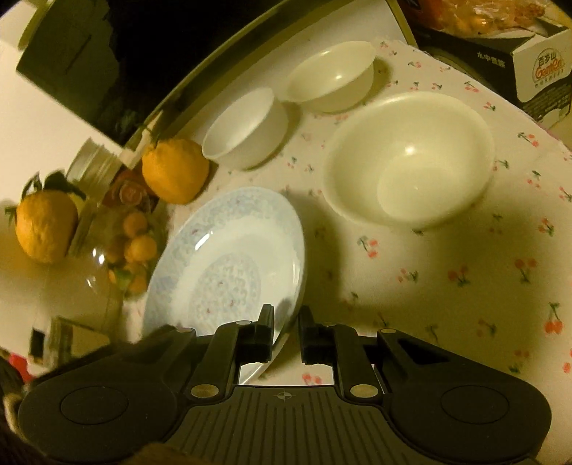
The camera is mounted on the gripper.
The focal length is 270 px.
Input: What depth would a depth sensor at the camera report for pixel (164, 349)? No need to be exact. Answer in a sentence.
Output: It's 74mm away.
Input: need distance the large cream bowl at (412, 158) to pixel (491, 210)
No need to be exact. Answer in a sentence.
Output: That's roughly 75mm.
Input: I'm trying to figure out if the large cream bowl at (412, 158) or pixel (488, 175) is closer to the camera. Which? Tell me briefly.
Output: Pixel (488, 175), I think.
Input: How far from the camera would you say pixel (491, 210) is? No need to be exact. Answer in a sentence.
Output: Pixel (491, 210) sits about 135mm away.
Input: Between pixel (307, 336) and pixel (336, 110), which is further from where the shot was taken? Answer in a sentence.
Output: That would be pixel (336, 110).
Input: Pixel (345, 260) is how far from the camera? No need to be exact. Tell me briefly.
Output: Close to 187mm.
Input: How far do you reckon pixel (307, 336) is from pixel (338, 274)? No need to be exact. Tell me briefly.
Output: Best guess: 96mm.
